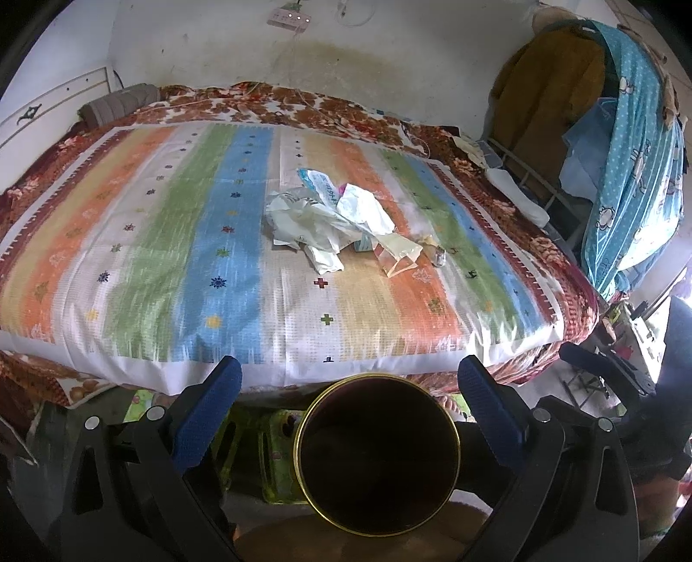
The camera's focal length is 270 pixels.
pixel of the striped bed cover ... [172, 267]
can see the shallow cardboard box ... no
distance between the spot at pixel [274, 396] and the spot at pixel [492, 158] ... 147.0 cm
